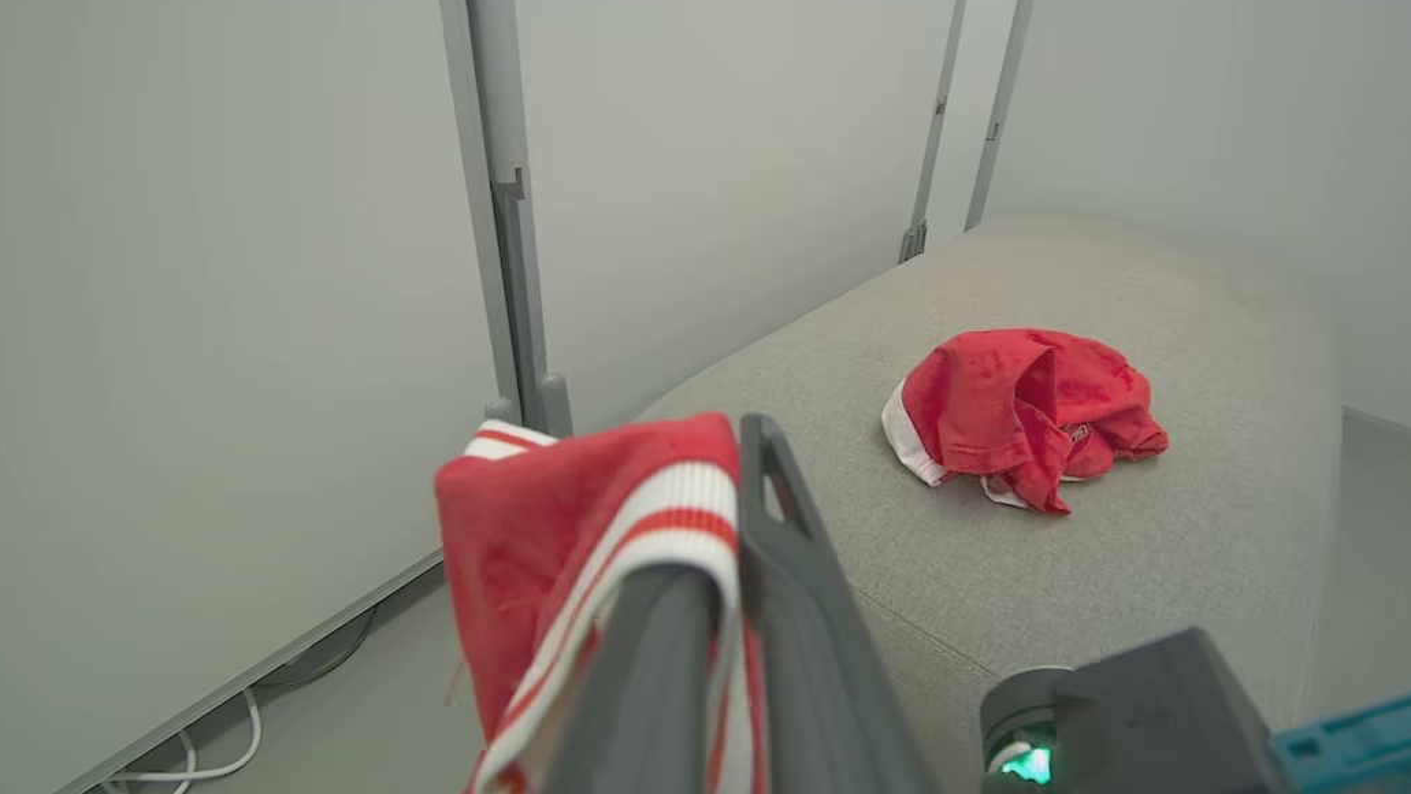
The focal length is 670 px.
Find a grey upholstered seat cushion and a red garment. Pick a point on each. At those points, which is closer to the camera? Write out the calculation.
Grey upholstered seat cushion: pixel (1002, 590), depth ≈ 43.9 cm
Red garment: pixel (1020, 408), depth ≈ 49.4 cm
Comparison: 43.9 < 49.4
Closer to the camera: grey upholstered seat cushion
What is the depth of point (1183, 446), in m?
0.568
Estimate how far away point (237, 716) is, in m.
0.693
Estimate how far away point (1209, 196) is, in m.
1.219
